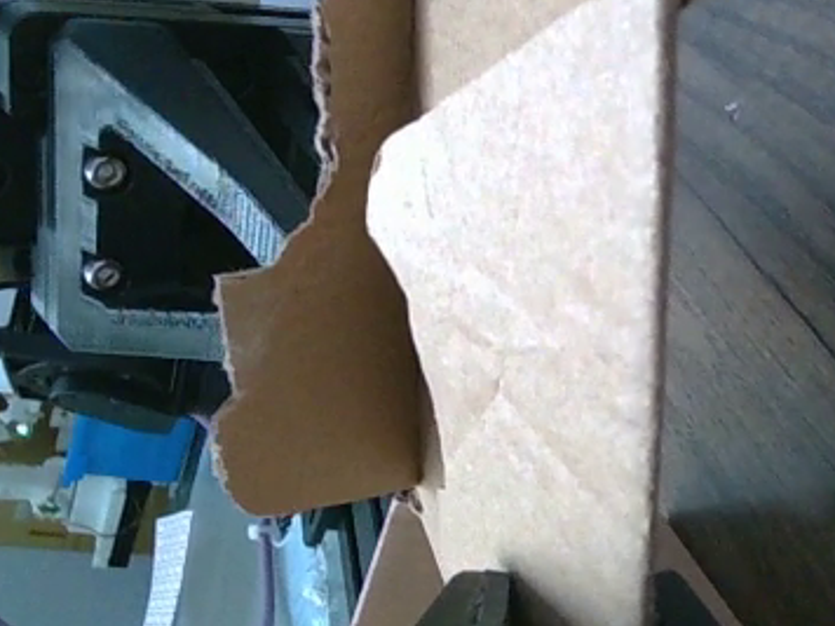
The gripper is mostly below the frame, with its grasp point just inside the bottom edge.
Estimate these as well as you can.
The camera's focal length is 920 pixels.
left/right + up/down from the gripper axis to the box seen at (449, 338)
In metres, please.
left 0.013 m, up 0.026 m
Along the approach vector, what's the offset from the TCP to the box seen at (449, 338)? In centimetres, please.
1.4 cm
